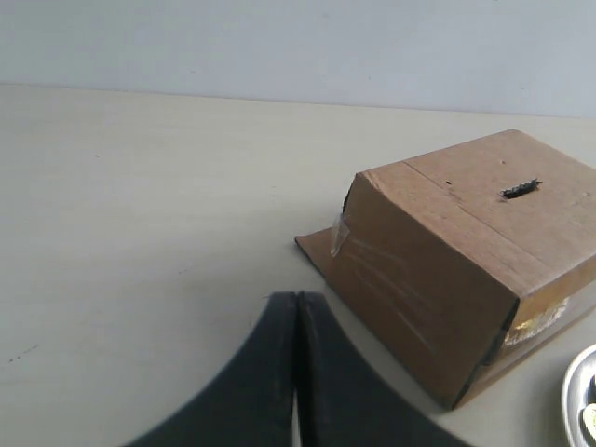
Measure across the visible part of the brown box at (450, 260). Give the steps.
True span ~ 21.3 cm
Edge pixels: (368, 326), (576, 161)
Span in pixels = sqrt((576 - 368)**2 + (326 - 161)**2) = 265 px
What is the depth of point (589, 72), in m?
0.714
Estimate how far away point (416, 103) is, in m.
0.708
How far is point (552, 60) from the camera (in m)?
0.692
